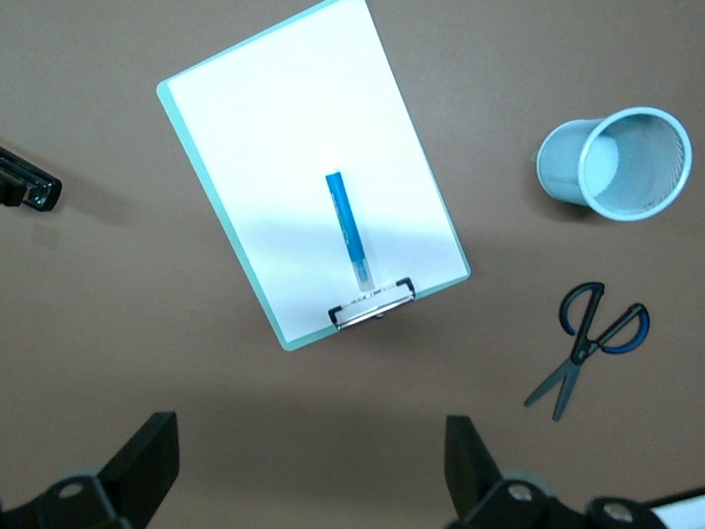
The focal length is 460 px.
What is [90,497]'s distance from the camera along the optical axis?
0.338ft

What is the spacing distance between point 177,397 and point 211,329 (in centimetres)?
9.6

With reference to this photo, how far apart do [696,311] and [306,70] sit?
18.95 inches

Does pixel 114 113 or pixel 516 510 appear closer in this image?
pixel 516 510

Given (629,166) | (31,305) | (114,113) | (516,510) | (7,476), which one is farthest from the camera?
(7,476)

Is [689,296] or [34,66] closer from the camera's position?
[34,66]

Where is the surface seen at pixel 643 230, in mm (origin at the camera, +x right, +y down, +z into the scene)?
(301, -35, 472)

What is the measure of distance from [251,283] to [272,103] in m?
0.189

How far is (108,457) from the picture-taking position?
54.4 centimetres

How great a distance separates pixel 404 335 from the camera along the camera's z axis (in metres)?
0.503

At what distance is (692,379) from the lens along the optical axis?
505mm

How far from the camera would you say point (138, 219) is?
0.482 metres

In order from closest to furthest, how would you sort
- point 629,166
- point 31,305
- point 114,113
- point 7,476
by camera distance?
point 629,166
point 114,113
point 31,305
point 7,476

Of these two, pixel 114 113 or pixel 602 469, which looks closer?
pixel 114 113

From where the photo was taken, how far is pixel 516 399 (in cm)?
51.5

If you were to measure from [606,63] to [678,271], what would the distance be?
0.229 meters

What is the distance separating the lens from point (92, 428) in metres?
0.536

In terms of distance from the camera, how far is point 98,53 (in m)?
0.446

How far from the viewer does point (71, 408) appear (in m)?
0.531

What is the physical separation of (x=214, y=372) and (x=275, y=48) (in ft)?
1.157

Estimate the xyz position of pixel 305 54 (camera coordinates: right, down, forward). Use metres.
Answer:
(-0.046, -0.205, 0.442)

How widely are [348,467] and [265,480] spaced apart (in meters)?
0.103

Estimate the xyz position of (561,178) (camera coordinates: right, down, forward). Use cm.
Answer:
(18.8, -7.7, 40.9)
